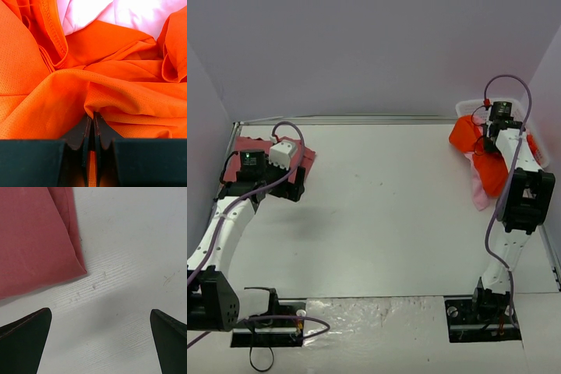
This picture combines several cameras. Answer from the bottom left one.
[INFO] end effector lateral offset to the folded dusty rose-red t-shirt at 16,241: 0.12 m left.
[INFO] fingertip plane to the folded dusty rose-red t-shirt at 16,241: 0.13 m.
